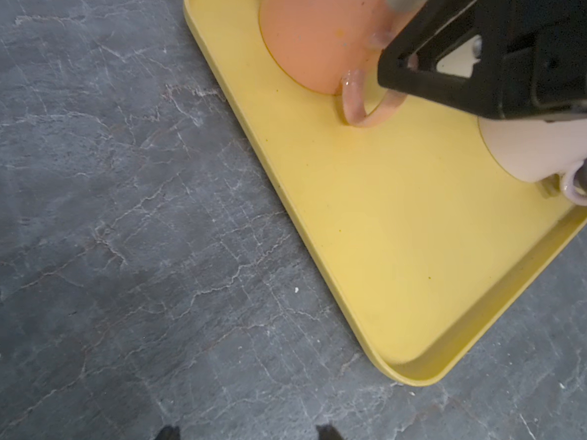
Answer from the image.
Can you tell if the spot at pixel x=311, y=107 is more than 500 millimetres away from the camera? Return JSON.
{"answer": false}
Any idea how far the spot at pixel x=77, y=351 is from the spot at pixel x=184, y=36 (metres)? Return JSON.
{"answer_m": 0.179}
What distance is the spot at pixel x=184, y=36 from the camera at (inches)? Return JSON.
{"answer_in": 8.2}
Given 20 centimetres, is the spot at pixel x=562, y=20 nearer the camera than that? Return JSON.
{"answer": true}
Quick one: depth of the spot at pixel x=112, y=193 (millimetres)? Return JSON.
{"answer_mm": 156}
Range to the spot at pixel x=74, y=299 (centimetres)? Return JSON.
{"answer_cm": 13.3}
